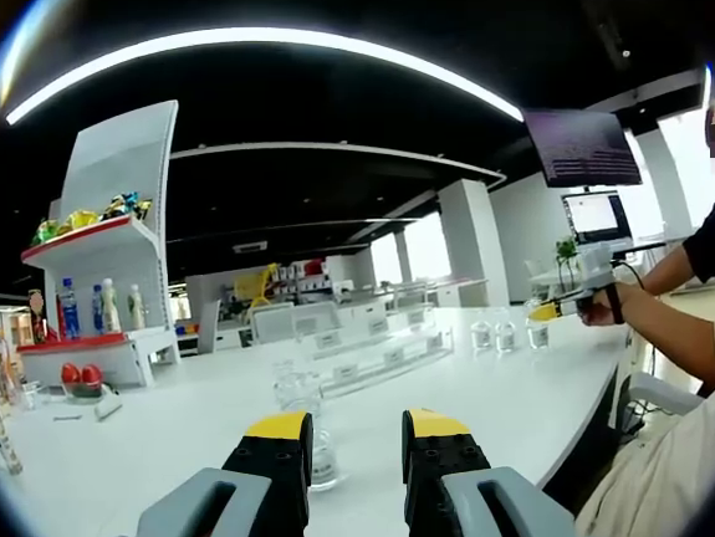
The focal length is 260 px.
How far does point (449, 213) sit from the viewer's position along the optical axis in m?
4.81

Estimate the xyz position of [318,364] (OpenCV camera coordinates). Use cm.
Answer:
(-7.3, 18.2, 47.3)

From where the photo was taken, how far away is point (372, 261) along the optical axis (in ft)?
19.20

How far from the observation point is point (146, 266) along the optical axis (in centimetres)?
82.6

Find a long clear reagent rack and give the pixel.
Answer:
(371,354)

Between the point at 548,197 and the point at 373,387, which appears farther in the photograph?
the point at 548,197

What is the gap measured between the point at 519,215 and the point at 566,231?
1.16 meters

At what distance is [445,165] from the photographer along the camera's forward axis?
4.15 meters

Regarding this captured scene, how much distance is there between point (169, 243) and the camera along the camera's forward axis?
14.801ft

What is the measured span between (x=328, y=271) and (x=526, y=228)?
440.6cm

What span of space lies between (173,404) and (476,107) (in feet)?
12.49

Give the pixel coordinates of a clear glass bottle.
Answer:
(317,454)

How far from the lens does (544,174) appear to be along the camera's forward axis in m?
0.75

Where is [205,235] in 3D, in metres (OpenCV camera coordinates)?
(-3.045, -0.702, 4.651)

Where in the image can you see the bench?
[137, 454]

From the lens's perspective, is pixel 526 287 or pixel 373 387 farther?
pixel 526 287

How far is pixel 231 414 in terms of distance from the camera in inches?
15.05

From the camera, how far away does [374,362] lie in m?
0.49

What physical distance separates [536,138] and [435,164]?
3.64 metres

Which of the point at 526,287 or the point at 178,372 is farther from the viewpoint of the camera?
the point at 526,287
